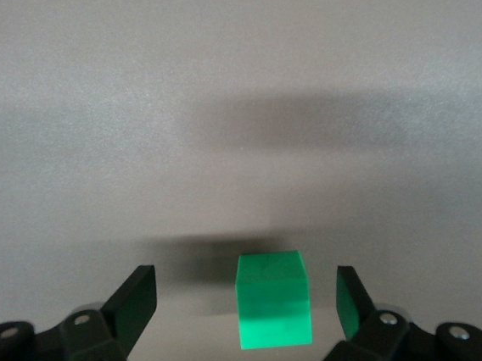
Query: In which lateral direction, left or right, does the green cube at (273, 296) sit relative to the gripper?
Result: right
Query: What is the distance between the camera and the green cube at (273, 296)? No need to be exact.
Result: approx. 16 cm
